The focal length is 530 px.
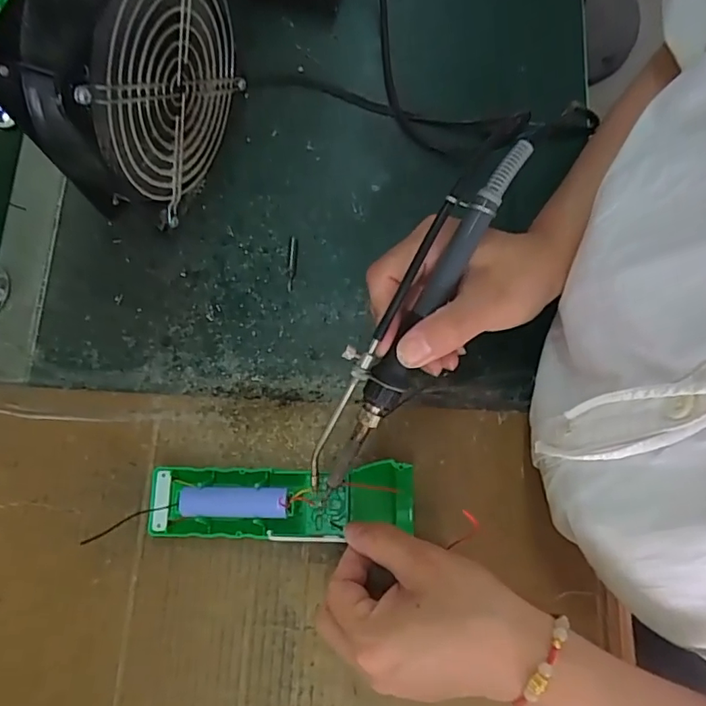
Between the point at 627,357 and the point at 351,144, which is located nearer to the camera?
the point at 627,357

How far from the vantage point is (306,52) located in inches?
15.99

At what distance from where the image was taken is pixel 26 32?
25.5 cm

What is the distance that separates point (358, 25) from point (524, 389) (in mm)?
301

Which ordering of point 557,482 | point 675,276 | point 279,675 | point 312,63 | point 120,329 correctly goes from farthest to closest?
point 312,63 > point 120,329 > point 279,675 > point 557,482 > point 675,276

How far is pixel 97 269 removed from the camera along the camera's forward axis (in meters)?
0.37

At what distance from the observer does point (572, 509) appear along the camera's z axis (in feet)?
0.86

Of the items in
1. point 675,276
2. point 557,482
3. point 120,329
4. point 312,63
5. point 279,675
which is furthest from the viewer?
point 312,63

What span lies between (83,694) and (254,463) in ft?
0.55

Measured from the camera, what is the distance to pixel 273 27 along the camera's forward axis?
40.3 cm

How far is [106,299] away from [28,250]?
6.1 cm

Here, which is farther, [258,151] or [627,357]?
[258,151]

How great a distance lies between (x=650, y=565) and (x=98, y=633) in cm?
30.4

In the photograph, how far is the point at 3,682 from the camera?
0.30 meters

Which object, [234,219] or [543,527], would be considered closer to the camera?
[543,527]

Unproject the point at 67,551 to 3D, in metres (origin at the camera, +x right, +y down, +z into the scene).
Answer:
(-0.177, 0.123, 0.319)

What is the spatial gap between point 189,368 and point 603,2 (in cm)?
100.2

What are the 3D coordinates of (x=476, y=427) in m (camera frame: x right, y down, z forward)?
(0.079, 0.049, 0.344)

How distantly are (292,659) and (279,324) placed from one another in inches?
8.37

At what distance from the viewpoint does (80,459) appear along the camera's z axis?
13.19 inches

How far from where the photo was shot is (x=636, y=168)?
253mm

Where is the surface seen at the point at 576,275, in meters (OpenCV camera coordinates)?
(0.113, -0.039, 0.279)

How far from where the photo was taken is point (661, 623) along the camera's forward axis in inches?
9.85
